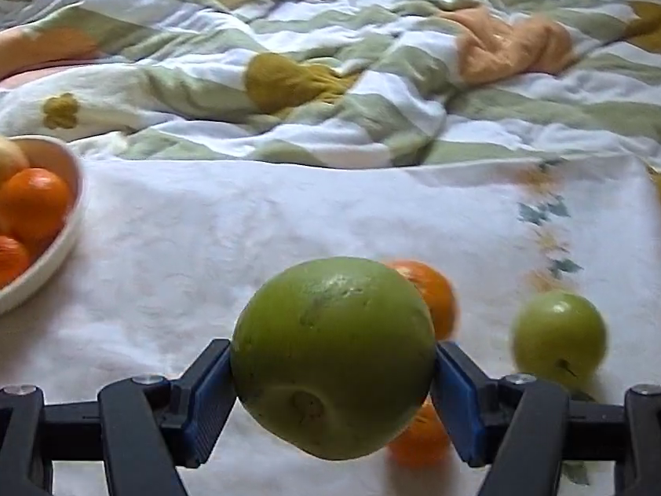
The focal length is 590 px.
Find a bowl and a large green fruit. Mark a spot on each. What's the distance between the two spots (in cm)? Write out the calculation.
Bowl: pixel (63, 233), depth ≈ 36.4 cm
Large green fruit: pixel (334, 354), depth ≈ 12.1 cm
Gap in the image plane ≈ 17.8 cm
Depth gap = 36.4 - 12.1 = 24.3 cm
Straight-line distance = sqrt(gap in the image plane^2 + depth gap^2) = sqrt(17.8^2 + 24.3^2) = 30.1 cm
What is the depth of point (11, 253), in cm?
35.5
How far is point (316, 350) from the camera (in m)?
0.12
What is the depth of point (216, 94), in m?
0.81
